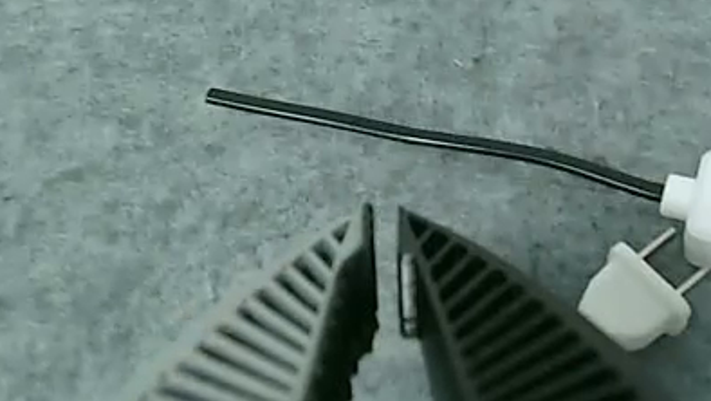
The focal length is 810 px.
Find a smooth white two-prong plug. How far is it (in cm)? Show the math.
Pixel: (630, 302)
Endpoints: (606, 259), (690, 315)
Apparent size = √((690 − 606)² + (315 − 259)²) = 101 px
Physical size ≈ 2.3 cm
Depth = focal length × physical size ÷ apparent size = 810 × 2.3 ÷ 101 = 18.4 cm
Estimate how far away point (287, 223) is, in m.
0.223
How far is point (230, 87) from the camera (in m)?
0.250
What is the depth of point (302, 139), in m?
0.238
